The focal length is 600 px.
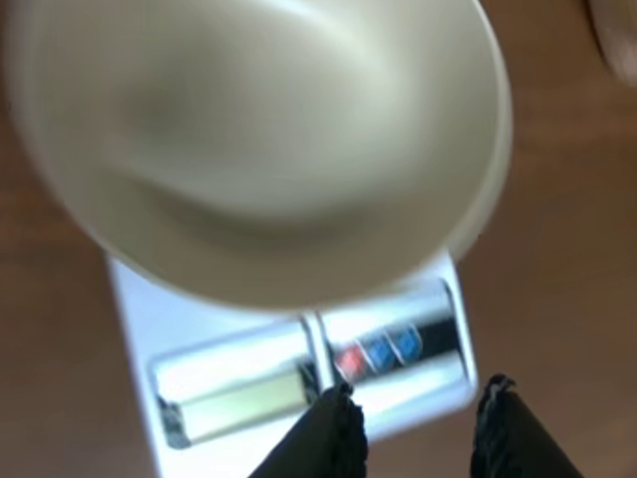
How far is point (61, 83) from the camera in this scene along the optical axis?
0.214 meters

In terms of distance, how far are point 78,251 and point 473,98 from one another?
0.184 metres

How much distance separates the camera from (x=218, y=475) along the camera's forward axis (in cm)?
26.9

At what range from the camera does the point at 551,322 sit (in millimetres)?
329

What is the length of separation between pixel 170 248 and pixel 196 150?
0.056 meters

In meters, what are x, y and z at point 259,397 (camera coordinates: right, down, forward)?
(-0.024, 0.069, 0.274)

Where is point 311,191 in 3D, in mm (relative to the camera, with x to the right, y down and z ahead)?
(-2, -22, 271)

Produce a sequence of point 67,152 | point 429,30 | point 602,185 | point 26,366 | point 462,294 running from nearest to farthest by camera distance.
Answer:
point 67,152, point 429,30, point 26,366, point 462,294, point 602,185

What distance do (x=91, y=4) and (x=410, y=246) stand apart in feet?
0.462

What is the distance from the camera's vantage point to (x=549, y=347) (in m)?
0.326

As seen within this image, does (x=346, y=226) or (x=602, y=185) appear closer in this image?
(x=346, y=226)

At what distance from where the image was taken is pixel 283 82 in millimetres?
274

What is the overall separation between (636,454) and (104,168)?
318mm

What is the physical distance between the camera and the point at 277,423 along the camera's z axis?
27.5 centimetres

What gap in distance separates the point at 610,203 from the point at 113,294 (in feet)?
0.924

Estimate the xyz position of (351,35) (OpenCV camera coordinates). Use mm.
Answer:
(16, -95, 278)

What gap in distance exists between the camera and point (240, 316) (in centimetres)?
27.3

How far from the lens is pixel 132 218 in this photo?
0.220 metres

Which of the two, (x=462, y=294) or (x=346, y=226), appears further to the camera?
(x=462, y=294)

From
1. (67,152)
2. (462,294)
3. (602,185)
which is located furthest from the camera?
(602,185)

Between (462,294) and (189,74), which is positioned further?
(462,294)

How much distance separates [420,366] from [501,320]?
0.062m

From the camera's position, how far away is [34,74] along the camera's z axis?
7.75 inches
